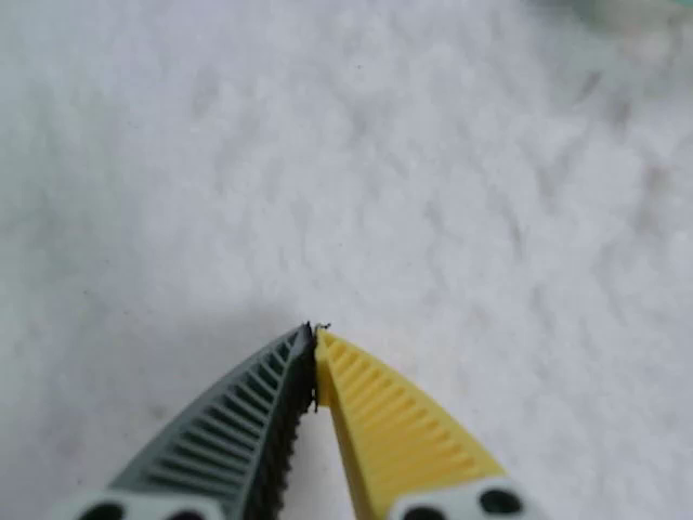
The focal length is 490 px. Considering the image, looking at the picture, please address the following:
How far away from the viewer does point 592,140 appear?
14.2cm

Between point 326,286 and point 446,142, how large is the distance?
0.187 ft

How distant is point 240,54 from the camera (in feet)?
0.543

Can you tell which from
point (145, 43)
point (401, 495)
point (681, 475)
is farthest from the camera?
point (145, 43)

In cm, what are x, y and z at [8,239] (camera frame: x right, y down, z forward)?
(-11.9, -0.8, 17.2)

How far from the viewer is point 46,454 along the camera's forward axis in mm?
157

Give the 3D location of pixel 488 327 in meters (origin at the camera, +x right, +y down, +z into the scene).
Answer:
(0.040, 0.018, 0.139)

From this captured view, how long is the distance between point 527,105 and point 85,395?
16.5 centimetres

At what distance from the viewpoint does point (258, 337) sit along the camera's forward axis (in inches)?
5.90

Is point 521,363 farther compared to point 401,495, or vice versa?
point 521,363

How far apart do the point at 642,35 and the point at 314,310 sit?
126mm

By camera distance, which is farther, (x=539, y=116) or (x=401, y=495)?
(x=539, y=116)

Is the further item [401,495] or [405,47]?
[405,47]

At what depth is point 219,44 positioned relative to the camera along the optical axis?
0.168 metres

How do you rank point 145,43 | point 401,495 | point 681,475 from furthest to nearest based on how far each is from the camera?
point 145,43 > point 681,475 > point 401,495

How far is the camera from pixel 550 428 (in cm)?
13.3

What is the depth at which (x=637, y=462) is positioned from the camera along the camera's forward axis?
0.128 metres

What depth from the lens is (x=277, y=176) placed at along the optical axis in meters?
0.157

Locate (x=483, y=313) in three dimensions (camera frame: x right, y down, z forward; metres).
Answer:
(0.039, 0.014, 0.140)

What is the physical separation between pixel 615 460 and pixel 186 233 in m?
0.141

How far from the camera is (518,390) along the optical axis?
0.136 meters

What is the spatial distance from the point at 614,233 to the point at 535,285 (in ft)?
0.085

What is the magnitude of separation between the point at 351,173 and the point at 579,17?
8.2cm
